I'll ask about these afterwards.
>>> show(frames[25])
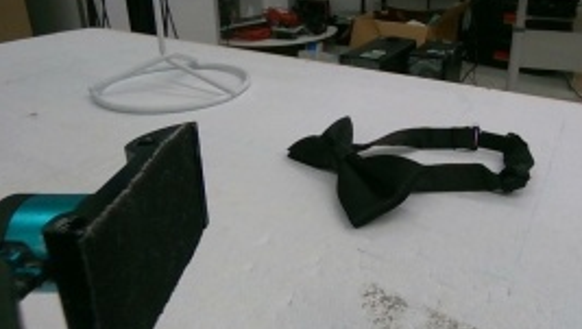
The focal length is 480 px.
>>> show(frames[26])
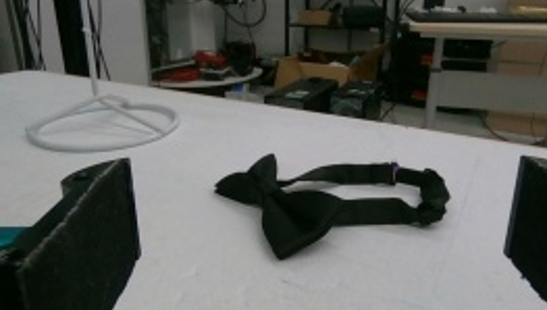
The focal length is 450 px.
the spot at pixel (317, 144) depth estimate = 39 cm
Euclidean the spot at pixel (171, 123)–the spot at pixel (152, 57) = 275 cm
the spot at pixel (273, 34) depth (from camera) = 366 cm
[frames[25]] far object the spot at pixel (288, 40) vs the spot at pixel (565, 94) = The spot at pixel (288, 40)
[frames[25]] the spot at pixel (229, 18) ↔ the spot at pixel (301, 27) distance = 47 cm
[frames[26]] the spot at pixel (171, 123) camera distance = 43 cm
